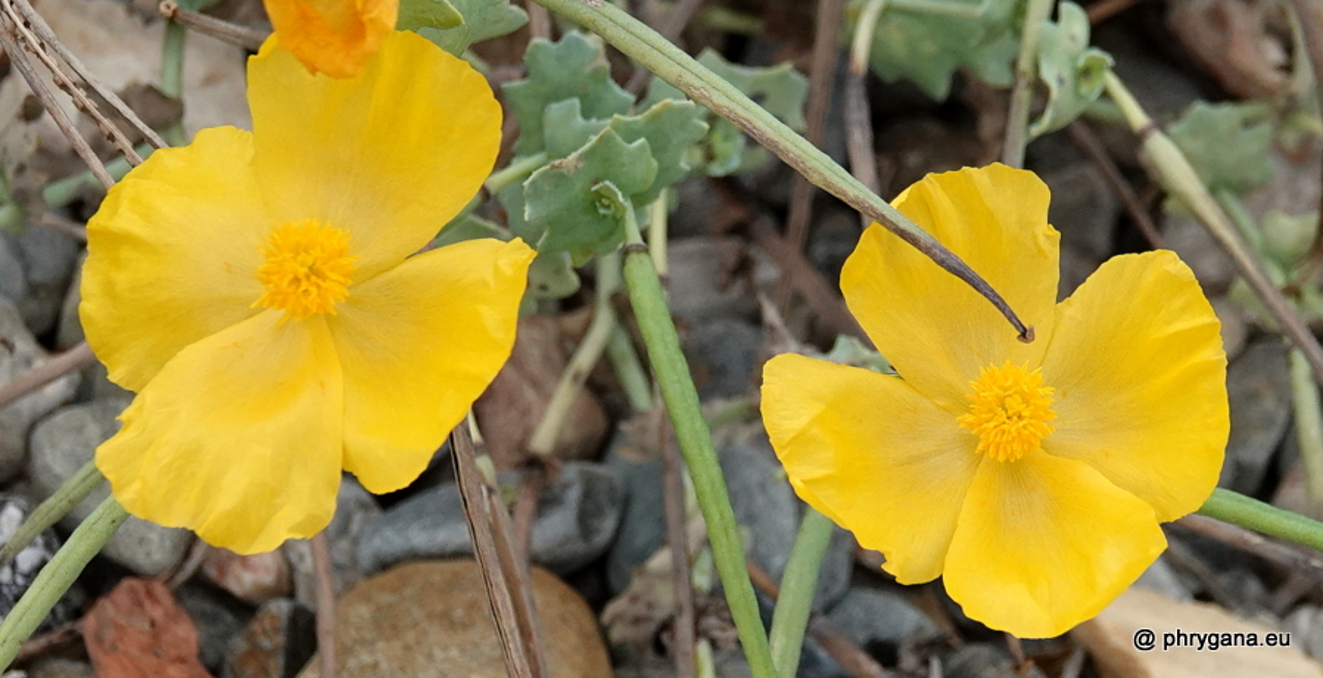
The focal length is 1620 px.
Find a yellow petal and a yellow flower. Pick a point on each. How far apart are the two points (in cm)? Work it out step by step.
Yellow petal: at (1141, 382), depth ≈ 22.0 cm
Yellow flower: at (301, 295), depth ≈ 21.2 cm
Gap in the image plane ≈ 11.3 cm
Depth gap = 22.0 − 21.2 = 0.8 cm
Distance = √(gap in the image plane² + depth gap²) = √(11.3² + 0.8²) = 11.3 cm
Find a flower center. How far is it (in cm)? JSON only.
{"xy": [305, 268], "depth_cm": 21.1}
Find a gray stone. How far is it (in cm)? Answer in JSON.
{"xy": [553, 529], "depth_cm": 28.0}
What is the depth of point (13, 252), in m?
0.289
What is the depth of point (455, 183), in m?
0.211
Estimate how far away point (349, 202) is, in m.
0.216
